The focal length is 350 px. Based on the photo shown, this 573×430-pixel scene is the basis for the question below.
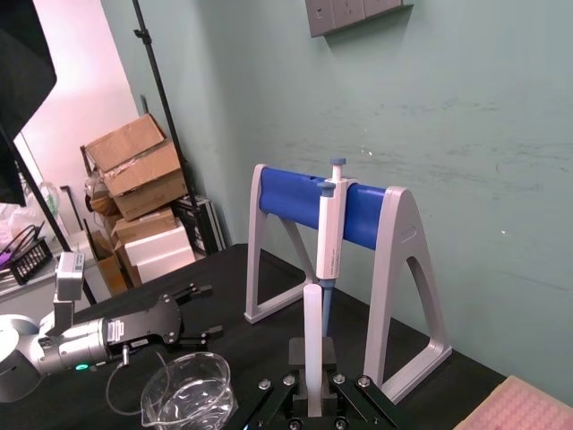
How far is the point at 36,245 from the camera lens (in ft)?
3.993

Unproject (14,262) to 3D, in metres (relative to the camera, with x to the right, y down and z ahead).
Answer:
(-0.870, 0.134, 1.103)

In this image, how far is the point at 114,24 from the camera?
2183 millimetres

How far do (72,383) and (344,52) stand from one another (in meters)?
0.848

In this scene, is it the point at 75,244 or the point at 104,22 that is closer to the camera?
the point at 75,244

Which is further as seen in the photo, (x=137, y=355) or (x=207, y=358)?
(x=137, y=355)

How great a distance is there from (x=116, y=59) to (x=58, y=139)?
64.7 cm

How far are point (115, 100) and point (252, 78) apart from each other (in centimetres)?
166.3

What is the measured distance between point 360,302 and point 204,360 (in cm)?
32.6

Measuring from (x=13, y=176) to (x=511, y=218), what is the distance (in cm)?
139.2

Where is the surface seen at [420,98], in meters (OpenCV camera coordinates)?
(0.261, -0.245, 0.702)

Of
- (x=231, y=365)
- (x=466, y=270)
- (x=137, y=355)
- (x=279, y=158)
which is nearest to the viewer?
(x=231, y=365)

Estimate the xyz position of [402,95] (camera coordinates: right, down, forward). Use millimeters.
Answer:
(234, -261, 732)

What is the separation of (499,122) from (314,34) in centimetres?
45.2

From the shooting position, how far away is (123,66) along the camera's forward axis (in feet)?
7.707

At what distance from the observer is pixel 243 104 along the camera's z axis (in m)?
1.261

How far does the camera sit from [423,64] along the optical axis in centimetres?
67.2

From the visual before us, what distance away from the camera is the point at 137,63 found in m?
2.091

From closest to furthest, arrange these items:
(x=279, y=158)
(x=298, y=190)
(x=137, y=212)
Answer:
(x=298, y=190), (x=279, y=158), (x=137, y=212)

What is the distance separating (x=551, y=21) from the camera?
0.501m

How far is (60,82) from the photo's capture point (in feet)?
7.163

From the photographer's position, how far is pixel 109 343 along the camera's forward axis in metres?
0.455

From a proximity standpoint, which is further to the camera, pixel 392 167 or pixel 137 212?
pixel 137 212
